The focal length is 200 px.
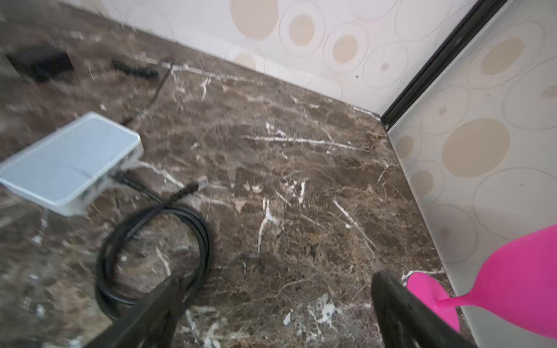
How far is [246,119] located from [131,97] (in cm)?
18.0

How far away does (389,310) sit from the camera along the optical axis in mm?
82

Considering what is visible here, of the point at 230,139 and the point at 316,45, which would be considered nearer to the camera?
the point at 230,139

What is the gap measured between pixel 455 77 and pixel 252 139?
1.521 feet

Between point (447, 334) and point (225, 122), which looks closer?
point (447, 334)

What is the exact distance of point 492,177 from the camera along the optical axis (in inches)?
12.82

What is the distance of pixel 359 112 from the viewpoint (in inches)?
20.17

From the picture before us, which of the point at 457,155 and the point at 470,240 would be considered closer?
the point at 470,240

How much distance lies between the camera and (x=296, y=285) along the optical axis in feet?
0.721

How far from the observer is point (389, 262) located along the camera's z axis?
276 millimetres

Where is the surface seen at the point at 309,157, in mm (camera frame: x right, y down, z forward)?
(55, -24, 350)

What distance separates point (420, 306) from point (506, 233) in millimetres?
370

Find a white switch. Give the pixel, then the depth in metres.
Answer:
[69, 159], 0.202 metres

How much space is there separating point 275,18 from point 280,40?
1.65 inches

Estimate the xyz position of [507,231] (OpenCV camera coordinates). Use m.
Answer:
(0.346, 0.084, 0.294)

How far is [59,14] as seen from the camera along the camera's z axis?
1.193 ft

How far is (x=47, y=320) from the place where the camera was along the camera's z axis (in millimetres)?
150

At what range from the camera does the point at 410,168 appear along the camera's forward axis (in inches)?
19.04
